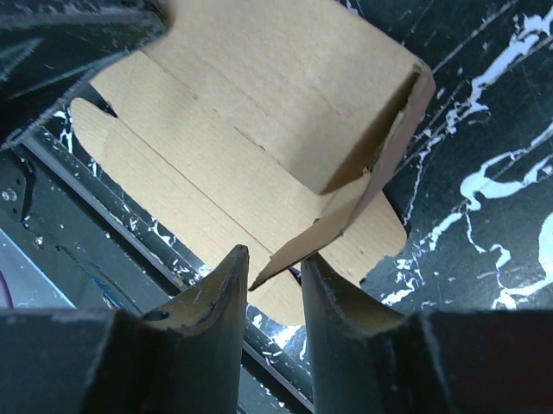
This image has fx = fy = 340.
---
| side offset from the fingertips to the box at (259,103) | left 5 millimeters |
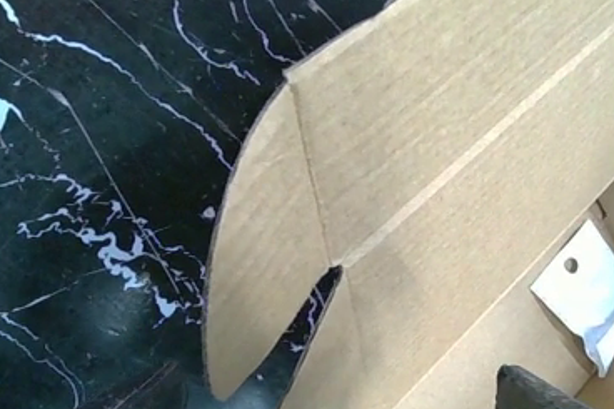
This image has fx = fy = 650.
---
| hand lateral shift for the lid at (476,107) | right 30 millimeters |
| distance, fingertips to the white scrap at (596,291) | 207 millimeters |
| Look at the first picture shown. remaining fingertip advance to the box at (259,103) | 17 millimeters |
